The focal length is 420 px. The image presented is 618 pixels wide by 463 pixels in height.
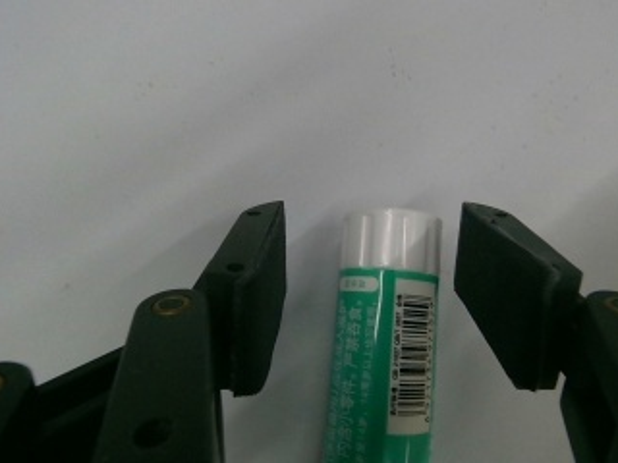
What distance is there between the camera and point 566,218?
12.3cm

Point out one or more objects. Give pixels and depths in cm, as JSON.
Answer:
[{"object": "green glue stick", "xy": [385, 326], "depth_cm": 9.4}]

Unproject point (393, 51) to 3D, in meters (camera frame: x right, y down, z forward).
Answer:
(0.027, -0.058, 0.134)

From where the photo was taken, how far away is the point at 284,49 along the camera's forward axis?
13.4 centimetres

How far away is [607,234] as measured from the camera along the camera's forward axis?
122 mm

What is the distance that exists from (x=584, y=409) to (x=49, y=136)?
0.147 meters

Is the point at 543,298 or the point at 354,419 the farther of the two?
the point at 354,419

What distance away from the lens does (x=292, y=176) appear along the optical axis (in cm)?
12.6

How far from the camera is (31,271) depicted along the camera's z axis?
12.0 cm

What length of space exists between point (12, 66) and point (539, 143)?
0.163m

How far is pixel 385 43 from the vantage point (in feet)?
0.440

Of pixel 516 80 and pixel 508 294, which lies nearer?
pixel 508 294

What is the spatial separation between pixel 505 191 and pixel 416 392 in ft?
0.226

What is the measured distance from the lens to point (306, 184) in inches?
4.93

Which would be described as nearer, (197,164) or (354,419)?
(354,419)

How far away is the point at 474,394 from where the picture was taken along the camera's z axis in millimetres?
113

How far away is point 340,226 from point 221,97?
5.4 centimetres

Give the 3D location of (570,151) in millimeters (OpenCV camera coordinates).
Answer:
(84, -26, 127)
